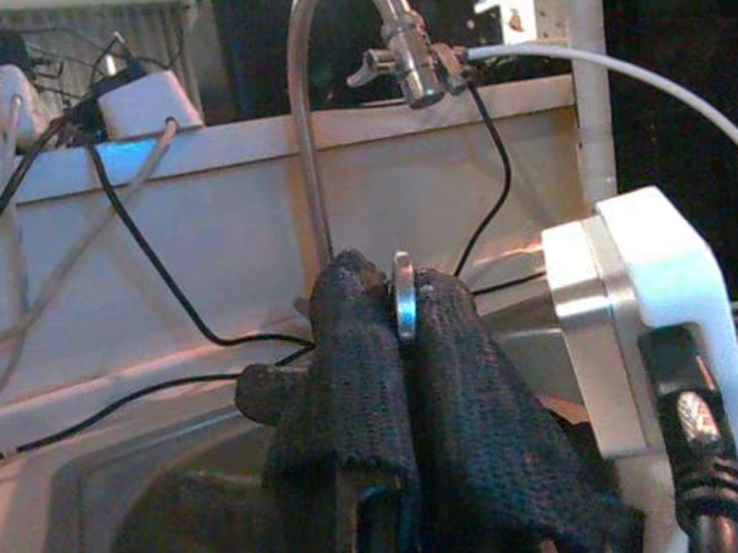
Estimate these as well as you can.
1. The surface at column 682, row 273 vs the surface at column 476, row 256: is the first one nearer the camera? (Y/N)
Y
2. the surface at column 121, row 545 further than 500 mm from cam
(Y/N)
N
3. From where this photo was taken, how far away is the surface at column 398, row 422?
63 mm
4. Guess how far the surface at column 552, row 97 is from the lens.
639 mm
5. From the camera, how far is the surface at column 416, row 437?
68 mm
6. How far from the surface at column 416, row 437 is the surface at column 682, row 273?
57 mm
